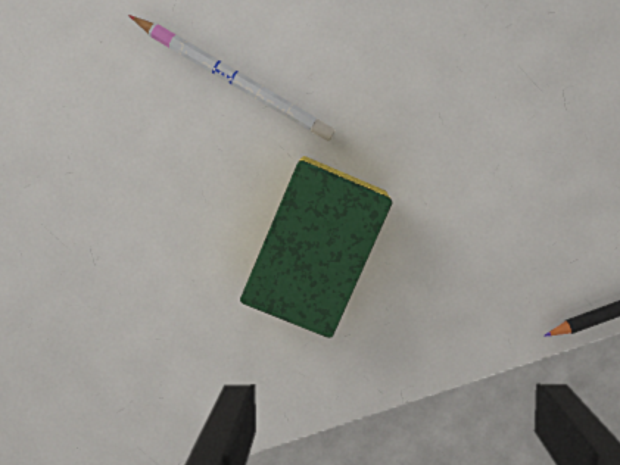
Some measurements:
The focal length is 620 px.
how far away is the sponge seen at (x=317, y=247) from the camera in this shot 14.2 inches
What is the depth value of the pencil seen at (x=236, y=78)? 14.7 inches
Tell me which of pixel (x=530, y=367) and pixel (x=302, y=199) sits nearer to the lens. pixel (x=302, y=199)
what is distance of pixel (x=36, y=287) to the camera 16.3 inches
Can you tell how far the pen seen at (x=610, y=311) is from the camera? 15.5 inches
